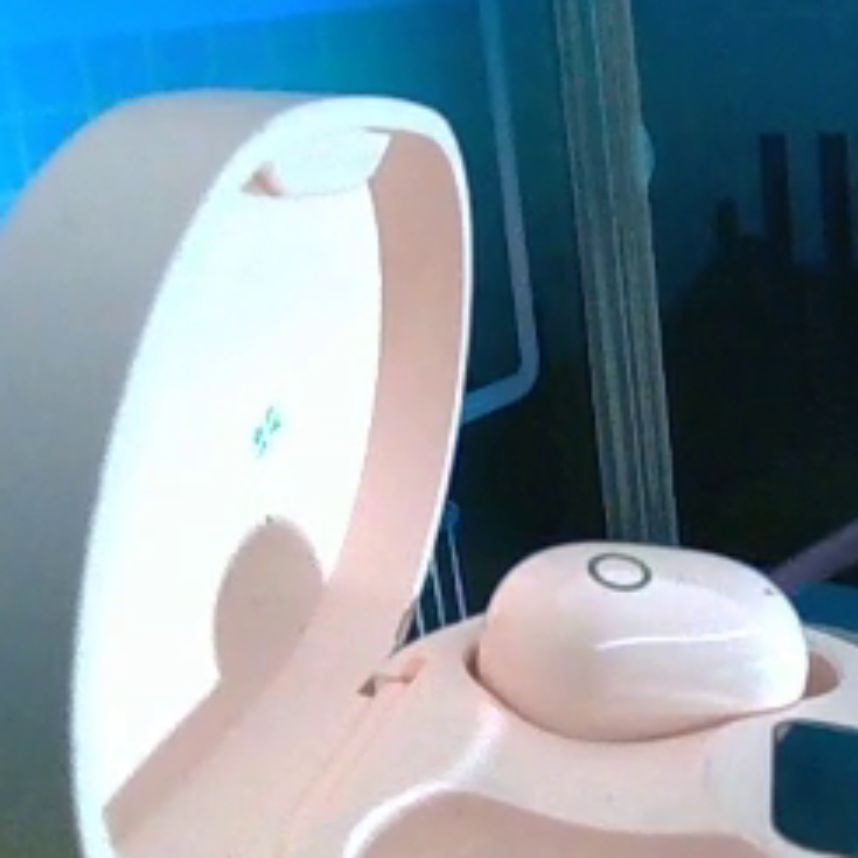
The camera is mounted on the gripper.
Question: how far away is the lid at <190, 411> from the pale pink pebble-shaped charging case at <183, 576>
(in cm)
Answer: I'd say 1.0 centimetres.

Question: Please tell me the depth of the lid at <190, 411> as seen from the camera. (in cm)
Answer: About 7.0 centimetres from the camera.

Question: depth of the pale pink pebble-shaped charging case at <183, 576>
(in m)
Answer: I'd say 0.073 metres.

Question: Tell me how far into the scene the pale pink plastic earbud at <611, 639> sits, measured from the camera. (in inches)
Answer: Somewhere near 3.2 inches.

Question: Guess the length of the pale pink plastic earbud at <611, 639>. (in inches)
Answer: Maybe 0.8 inches.

